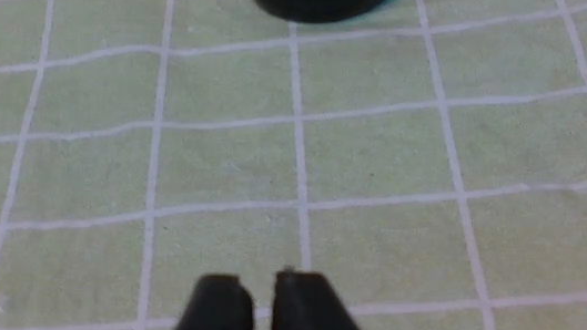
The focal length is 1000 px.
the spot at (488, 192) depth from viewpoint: 30.8 cm.
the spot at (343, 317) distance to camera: 10.4 cm.
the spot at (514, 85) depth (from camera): 33.9 cm.
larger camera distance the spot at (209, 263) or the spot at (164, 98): The spot at (164, 98).
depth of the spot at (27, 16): 38.5 cm.
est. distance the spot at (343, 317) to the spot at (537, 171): 22.1 cm.
